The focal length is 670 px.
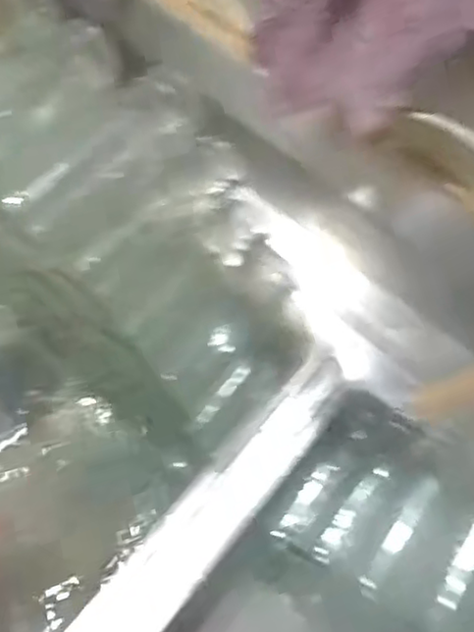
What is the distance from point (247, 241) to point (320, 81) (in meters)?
0.170

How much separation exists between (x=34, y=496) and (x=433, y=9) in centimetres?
51.4

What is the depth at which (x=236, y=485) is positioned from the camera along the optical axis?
21.46 inches

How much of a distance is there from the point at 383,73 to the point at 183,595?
1.270ft

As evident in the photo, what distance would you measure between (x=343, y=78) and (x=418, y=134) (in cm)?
11.0

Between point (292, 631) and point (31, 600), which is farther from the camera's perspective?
point (292, 631)

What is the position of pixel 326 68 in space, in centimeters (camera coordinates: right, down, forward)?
(5.4, -15.1, 39.6)

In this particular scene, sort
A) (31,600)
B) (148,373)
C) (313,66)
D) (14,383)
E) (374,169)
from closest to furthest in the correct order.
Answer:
(313,66) < (148,373) < (374,169) < (31,600) < (14,383)

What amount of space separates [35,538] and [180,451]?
142 mm

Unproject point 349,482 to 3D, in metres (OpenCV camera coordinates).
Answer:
(0.092, 0.134, 0.552)

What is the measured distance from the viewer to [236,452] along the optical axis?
553mm

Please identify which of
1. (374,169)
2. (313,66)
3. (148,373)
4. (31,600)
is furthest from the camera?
(31,600)

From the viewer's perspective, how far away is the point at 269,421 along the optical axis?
565 mm

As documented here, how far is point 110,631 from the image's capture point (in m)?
0.498

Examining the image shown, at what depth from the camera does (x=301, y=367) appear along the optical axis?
0.576 meters

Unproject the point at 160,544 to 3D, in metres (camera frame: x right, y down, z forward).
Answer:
(-0.057, 0.169, 0.517)

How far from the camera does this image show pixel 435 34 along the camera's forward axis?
1.112ft

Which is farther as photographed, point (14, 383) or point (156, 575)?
point (14, 383)

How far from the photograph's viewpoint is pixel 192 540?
0.521 m

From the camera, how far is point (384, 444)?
1.833ft

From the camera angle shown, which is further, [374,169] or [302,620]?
[302,620]

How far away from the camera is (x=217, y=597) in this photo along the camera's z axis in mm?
682

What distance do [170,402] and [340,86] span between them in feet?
0.812
